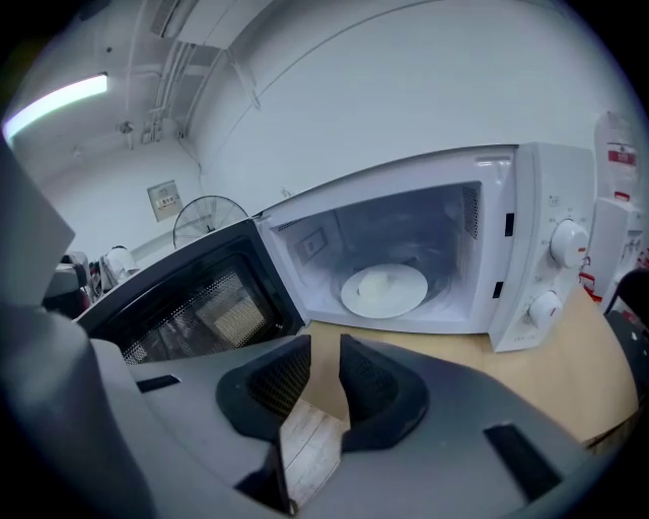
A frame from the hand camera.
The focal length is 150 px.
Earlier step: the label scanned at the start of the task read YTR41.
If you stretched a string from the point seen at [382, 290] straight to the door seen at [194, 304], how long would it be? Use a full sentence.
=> A straight line from the point seen at [382, 290] to the door seen at [194, 304] would be 0.288 m long.
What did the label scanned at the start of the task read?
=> YTR41
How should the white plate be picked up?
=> Grip it by the rim and keep it level.
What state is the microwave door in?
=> The microwave door is wide open.
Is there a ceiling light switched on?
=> Yes, it is lit.
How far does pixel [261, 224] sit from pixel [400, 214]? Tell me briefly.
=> The estimated distance from pixel [261, 224] to pixel [400, 214] is 0.343 m.
